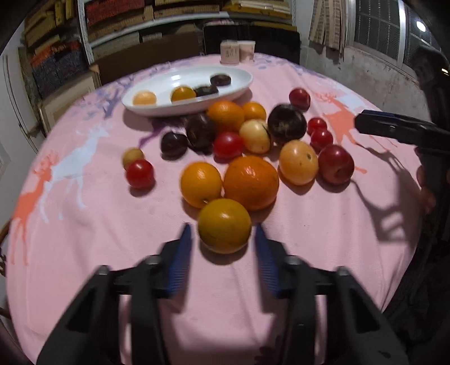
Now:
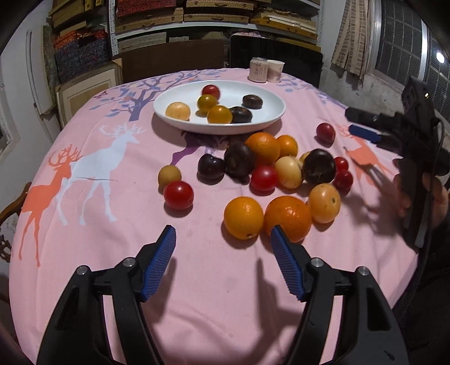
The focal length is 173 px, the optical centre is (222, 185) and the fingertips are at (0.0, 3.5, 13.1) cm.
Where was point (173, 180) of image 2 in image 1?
[133, 160]
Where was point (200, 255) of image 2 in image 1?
[161, 231]
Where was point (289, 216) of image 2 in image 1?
[250, 176]
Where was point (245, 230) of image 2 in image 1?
[200, 196]
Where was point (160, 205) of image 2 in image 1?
[124, 187]
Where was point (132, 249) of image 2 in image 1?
[101, 233]
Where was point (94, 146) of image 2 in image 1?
[71, 147]
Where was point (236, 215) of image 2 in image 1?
[191, 182]
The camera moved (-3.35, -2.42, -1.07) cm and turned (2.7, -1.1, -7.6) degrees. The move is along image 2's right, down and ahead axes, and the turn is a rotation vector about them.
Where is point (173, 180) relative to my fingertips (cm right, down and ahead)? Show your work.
Match in image 1: (133, 160)
Lens distortion: too large to triangulate
Depth by eye ≈ 17.9 cm
Right of the camera ≈ -5.3 cm
Down from the camera ≈ -0.5 cm
Offset = (right, down, depth) - fingertips = (-5.3, -0.5, 17.9) - (0.0, 3.5, 13.1) = (-5.3, -4.0, 4.8) cm
Between the fingers? no
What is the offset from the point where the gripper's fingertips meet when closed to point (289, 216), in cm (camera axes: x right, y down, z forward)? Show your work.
Match in image 1: (250, 176)
Lens distortion: too large to triangulate
Depth by eye ≈ 13.4 cm
Right of the camera ≈ 5.5 cm
Down from the camera ≈ 2.6 cm
Offset = (right, down, depth) - fingertips = (5.5, 2.6, 13.4) - (0.0, 3.5, 13.1) = (5.5, -0.9, 0.3) cm
Between the fingers? no
